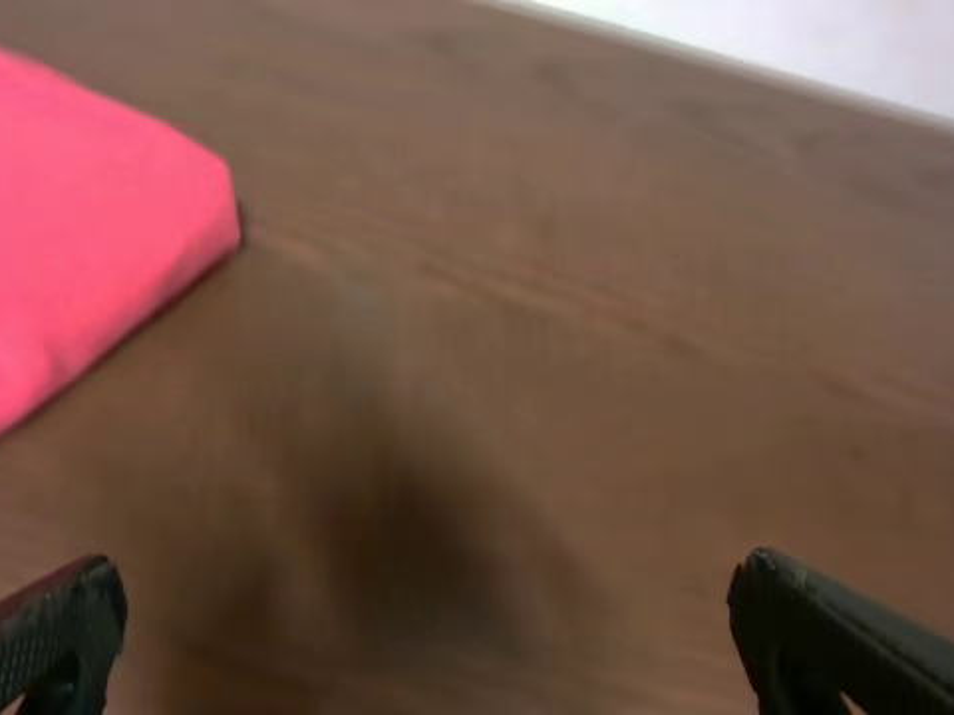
Is the fabric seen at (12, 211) leftward or rightward of the gripper?
A) right
B) left
-> B
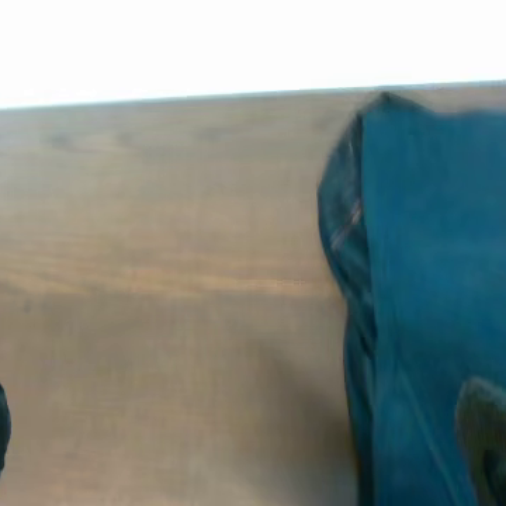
Is the fabric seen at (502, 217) leftward or rightward of the gripper?
A) left
B) right
-> B
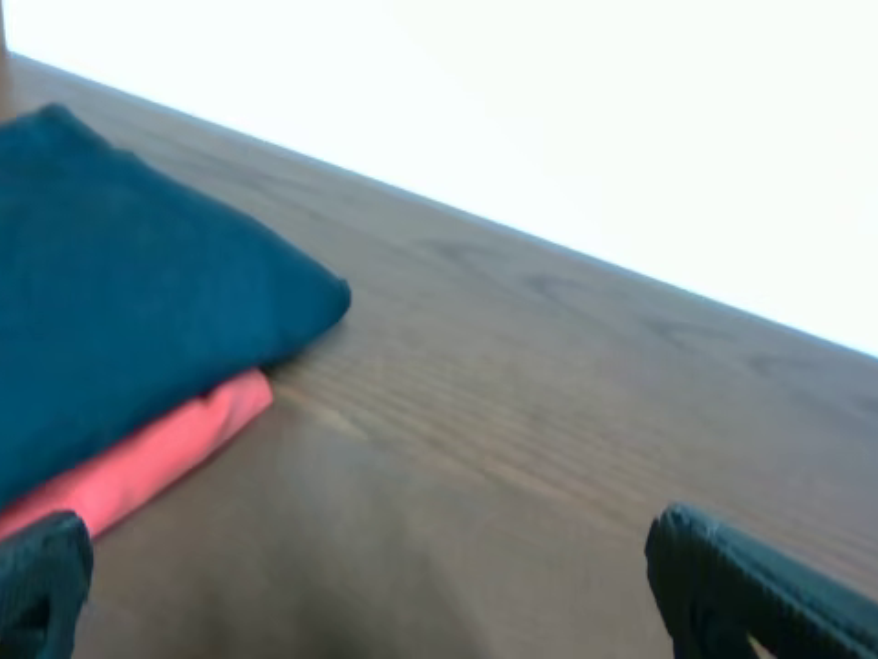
Is the fabric seen at (32, 293) leftward or rightward of the gripper?
A) right
B) left
-> B
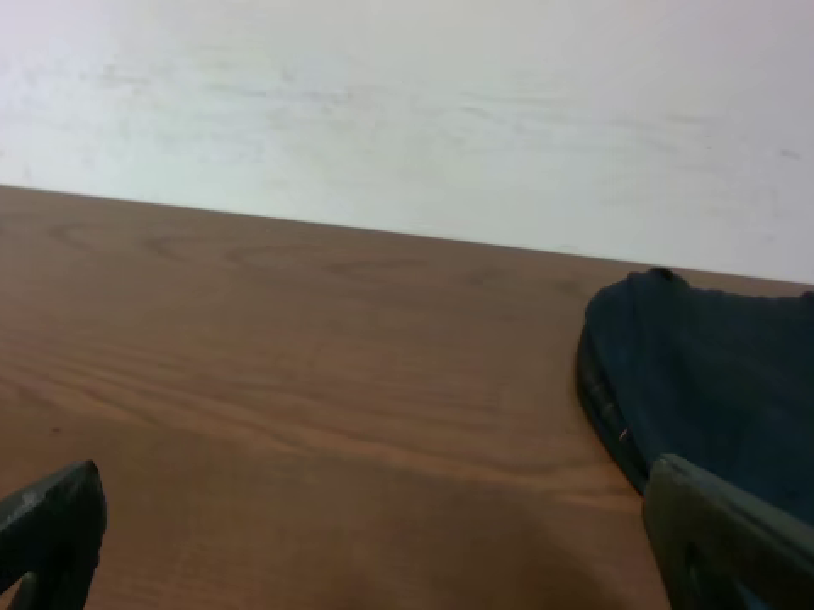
Is the fabric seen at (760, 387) leftward or rightward of the gripper?
A) right
B) left
-> A
